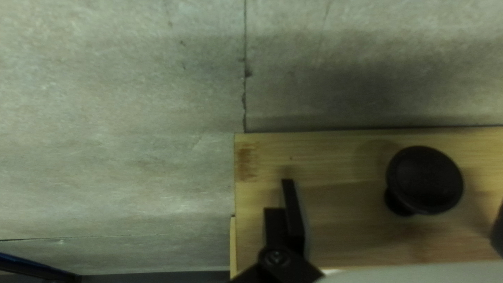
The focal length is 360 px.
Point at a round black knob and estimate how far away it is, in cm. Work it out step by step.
Position in the image: (424, 192)
Edges: (386, 182), (462, 178)
Span in pixels = √((462 − 386)² + (182 − 178)²) = 76 px
Real span ≈ 3.1 cm
Distance = focal length × real span / span in pixels = 360 × 3.1 / 76 = 14.7 cm
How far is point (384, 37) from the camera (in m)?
0.12
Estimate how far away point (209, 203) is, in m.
0.29
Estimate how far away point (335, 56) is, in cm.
13.4
